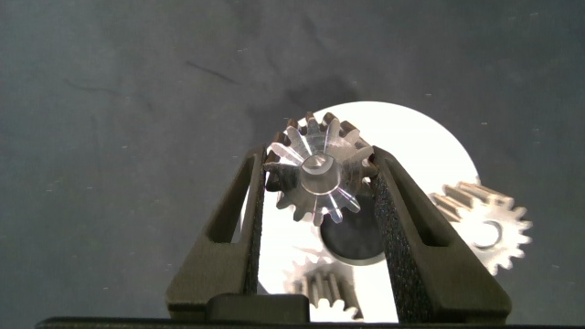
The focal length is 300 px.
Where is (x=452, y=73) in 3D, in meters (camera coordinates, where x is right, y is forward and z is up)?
(0.090, 0.165, 0.051)

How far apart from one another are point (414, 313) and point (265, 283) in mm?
117

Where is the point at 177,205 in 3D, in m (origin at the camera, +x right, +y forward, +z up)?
(-0.067, 0.174, -0.024)

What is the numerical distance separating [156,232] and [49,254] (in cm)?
6.8

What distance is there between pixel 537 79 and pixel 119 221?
25.6cm

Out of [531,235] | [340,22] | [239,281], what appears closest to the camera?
[239,281]

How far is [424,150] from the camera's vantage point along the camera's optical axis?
164 mm

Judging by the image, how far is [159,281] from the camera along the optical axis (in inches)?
7.15

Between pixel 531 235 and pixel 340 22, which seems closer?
pixel 340 22

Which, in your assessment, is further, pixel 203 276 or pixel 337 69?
pixel 337 69

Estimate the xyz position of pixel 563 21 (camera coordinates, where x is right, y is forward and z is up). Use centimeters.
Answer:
(14.9, 16.2, 7.9)

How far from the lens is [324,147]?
110 millimetres

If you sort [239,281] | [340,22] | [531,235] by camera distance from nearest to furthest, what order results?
[239,281] → [340,22] → [531,235]

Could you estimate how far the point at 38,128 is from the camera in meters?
0.166

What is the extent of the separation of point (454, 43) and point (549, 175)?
9.9cm

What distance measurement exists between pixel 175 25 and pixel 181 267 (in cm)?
13.7

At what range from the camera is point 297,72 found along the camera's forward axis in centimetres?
16.3

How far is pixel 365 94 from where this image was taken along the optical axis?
0.166 m

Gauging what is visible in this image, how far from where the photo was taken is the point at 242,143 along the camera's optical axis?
0.169 m

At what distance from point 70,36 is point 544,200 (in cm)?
28.8

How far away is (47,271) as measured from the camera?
0.592ft

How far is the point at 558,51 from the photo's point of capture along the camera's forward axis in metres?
0.164

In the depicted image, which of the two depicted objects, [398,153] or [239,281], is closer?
[239,281]
